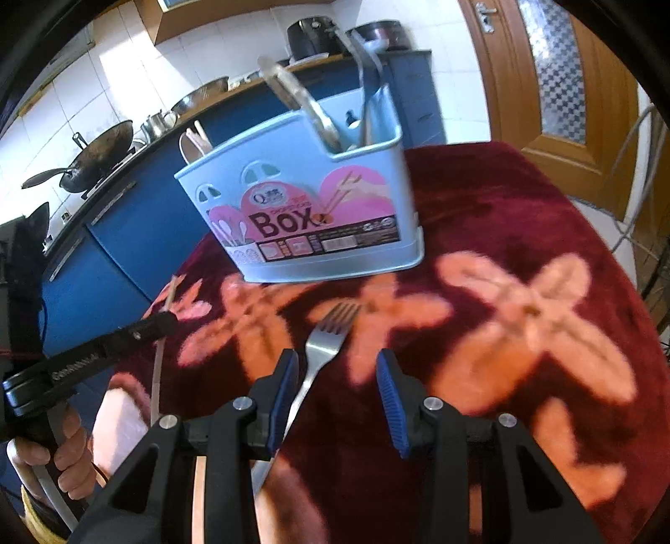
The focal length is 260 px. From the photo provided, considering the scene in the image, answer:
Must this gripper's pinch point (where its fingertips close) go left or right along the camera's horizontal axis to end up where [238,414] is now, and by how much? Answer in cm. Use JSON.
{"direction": "left", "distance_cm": 3.2}

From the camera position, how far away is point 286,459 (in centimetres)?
12.6

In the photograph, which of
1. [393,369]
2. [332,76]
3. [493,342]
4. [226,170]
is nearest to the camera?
[393,369]

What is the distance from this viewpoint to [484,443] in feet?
0.205

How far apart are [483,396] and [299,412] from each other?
108 millimetres

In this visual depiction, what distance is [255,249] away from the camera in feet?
0.740

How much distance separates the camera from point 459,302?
162 millimetres

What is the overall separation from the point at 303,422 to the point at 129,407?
0.716 feet

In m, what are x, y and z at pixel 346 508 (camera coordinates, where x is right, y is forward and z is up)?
(0.005, 0.097, -0.112)

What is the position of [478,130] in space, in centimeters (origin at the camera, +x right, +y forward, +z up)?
(80.4, 107.4, 90.1)

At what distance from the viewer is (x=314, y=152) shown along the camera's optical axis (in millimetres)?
147

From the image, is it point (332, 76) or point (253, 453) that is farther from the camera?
point (332, 76)

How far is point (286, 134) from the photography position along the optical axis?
0.457 feet

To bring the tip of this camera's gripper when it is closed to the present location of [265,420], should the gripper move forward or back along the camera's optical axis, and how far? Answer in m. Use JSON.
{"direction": "back", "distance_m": 0.056}

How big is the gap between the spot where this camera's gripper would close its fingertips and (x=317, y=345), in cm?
4.3

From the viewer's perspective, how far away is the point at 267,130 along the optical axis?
13.8 centimetres

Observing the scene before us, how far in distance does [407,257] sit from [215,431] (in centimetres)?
18.5

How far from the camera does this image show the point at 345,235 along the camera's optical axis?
0.195 meters

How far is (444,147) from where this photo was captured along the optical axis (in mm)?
357

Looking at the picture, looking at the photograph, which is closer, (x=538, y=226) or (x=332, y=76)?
(x=538, y=226)

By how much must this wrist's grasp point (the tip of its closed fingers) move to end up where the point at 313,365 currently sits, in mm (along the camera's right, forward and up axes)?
(-16, 35, -13)

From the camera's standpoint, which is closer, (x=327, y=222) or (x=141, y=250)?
(x=327, y=222)

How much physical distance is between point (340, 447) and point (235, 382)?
9.7 centimetres

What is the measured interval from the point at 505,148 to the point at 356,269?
1.151ft

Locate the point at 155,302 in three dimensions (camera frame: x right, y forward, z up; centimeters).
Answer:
(-27.2, 31.9, -1.8)

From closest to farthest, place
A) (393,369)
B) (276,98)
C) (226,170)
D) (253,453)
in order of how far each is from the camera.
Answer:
(253,453) < (393,369) < (226,170) < (276,98)

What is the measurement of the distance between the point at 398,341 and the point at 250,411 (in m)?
0.108
